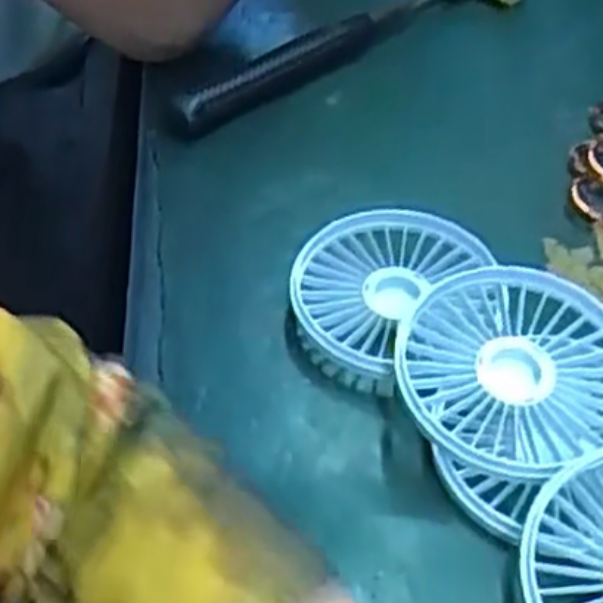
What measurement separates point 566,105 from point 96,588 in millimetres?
410

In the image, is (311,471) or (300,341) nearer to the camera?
(311,471)

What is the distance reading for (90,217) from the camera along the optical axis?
68.9 centimetres

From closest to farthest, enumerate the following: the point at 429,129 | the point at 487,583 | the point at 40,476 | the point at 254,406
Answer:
1. the point at 40,476
2. the point at 487,583
3. the point at 254,406
4. the point at 429,129

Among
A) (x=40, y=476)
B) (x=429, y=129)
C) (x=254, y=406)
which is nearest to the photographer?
(x=40, y=476)

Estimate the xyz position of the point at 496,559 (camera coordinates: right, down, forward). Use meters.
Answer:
(0.067, 0.090, 0.353)

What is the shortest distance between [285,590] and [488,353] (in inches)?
6.57

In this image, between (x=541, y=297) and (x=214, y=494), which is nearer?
(x=214, y=494)

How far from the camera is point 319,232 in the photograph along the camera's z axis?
0.444 meters

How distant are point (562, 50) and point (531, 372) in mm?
274

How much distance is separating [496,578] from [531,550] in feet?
0.065

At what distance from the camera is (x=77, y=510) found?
0.250m

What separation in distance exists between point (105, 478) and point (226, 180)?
0.865 feet

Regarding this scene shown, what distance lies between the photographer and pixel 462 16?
1.989 feet

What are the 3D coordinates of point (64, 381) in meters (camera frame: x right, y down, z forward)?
(-0.061, 0.021, 0.253)

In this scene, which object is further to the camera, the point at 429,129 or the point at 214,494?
the point at 429,129

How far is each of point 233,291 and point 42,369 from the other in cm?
19.0

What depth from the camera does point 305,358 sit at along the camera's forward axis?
16.36 inches

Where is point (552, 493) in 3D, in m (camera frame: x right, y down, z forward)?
(0.085, 0.065, 0.346)

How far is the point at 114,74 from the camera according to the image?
2.039 ft

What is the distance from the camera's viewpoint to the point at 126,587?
9.63 inches

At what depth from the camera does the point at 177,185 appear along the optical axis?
0.485 metres

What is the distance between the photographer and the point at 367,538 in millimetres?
359
